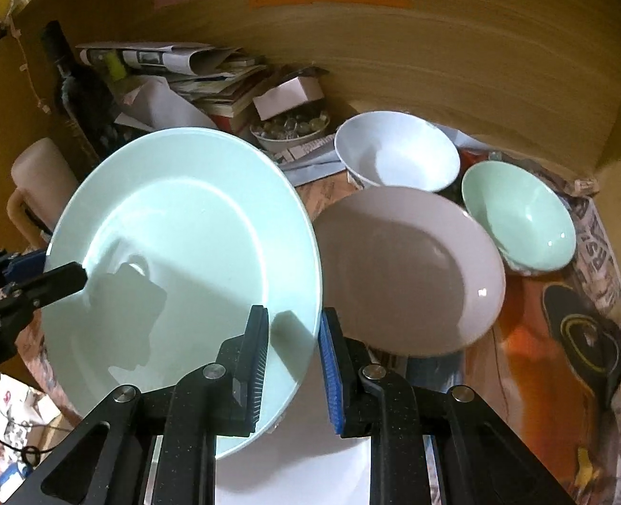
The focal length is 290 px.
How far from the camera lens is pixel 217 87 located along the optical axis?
289 millimetres

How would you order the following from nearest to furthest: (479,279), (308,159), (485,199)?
(479,279) → (485,199) → (308,159)

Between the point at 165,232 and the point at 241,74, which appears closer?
the point at 165,232

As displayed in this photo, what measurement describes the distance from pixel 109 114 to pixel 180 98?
0.303 ft

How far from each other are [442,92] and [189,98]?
320 millimetres

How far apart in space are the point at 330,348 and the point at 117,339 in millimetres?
130

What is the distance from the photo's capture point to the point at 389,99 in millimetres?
347

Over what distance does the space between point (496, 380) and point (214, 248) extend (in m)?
0.230

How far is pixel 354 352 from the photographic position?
0.300 feet

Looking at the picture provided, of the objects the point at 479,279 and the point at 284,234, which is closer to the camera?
the point at 284,234

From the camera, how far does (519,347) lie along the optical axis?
0.650ft

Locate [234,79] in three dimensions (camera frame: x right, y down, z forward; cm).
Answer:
(-8.8, -20.5, 29.6)

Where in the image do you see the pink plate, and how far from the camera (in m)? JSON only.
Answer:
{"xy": [412, 272], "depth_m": 0.254}

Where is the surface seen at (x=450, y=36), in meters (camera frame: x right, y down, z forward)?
(0.170, -0.249, 0.246)

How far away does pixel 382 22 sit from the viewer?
26.4cm

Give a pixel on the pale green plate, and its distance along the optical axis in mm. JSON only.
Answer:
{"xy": [183, 253], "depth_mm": 151}

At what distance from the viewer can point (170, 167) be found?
0.496 feet

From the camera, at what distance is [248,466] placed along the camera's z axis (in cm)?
16.4

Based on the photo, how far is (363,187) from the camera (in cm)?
29.1

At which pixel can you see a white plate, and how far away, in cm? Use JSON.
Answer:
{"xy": [297, 491], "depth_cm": 15.1}
